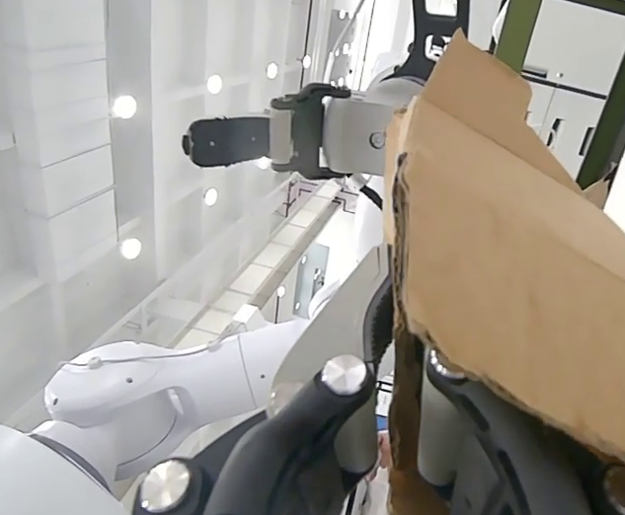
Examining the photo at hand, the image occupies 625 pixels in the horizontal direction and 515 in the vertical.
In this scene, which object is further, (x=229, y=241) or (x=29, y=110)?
(x=229, y=241)

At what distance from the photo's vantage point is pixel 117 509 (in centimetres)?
41.6

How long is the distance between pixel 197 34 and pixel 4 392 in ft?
11.97

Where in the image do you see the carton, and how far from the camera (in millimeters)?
(550, 296), 69 millimeters

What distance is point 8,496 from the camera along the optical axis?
0.37 metres

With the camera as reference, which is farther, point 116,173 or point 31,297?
point 116,173

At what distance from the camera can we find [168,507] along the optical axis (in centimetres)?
7.3

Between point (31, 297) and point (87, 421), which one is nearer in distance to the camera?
point (87, 421)

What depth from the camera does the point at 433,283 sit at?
0.07m

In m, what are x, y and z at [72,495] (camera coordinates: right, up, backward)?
(-0.182, -0.183, -0.401)

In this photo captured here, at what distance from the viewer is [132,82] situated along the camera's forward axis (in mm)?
4583

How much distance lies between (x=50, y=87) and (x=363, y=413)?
459.9cm

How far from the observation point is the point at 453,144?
0.09 meters

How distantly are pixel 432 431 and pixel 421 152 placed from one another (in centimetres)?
5.3

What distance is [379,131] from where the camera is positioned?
0.23 meters

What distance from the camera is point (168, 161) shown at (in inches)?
198.25

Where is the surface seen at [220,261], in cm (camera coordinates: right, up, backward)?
(-109.1, -5.5, -611.8)

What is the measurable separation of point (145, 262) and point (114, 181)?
0.88 metres
